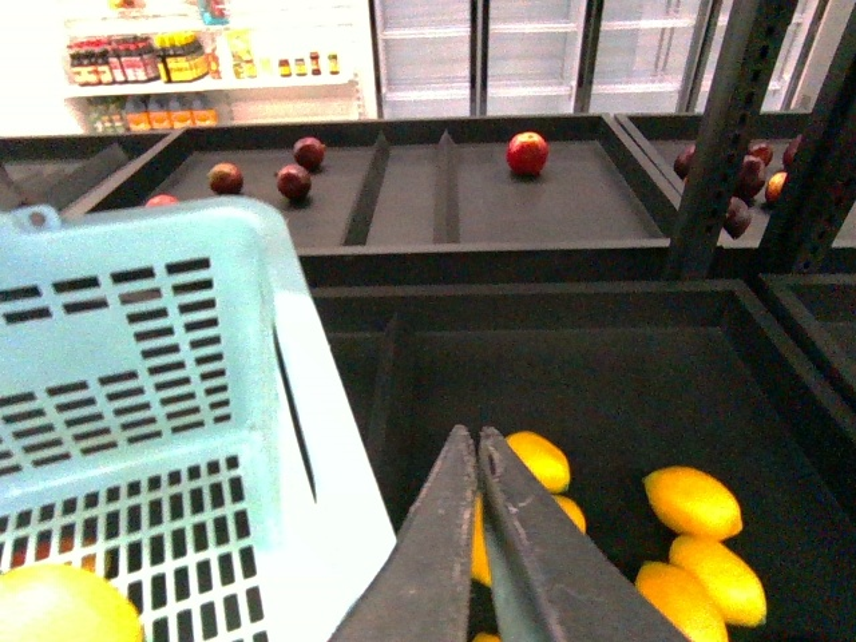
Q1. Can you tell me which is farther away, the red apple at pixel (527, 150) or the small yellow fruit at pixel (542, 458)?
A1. red apple

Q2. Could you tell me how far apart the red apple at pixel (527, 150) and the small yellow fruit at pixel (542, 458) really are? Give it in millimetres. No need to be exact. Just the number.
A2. 798

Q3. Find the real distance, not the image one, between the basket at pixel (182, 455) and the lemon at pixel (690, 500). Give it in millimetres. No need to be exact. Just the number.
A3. 457

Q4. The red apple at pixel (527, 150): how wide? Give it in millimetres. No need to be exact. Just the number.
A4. 88

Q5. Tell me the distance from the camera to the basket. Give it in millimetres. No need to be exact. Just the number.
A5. 379

